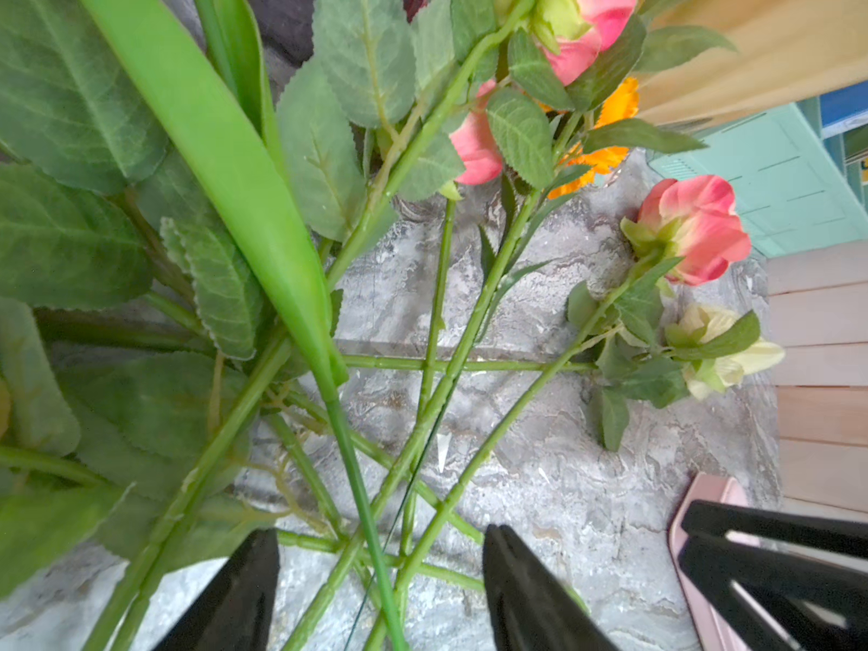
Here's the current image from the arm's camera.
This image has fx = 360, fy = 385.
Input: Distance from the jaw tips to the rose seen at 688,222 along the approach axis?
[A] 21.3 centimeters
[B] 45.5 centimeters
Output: A
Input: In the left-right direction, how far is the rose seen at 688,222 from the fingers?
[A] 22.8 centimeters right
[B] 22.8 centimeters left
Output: A
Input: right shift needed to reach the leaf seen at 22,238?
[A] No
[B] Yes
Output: A
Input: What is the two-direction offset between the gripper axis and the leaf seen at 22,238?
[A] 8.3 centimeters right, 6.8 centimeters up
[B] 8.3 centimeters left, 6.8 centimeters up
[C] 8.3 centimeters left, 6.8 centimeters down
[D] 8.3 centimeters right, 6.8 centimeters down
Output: B
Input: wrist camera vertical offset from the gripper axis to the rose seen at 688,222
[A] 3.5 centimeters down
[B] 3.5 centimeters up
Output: B
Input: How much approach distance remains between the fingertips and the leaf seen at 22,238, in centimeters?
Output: 2.3 centimeters
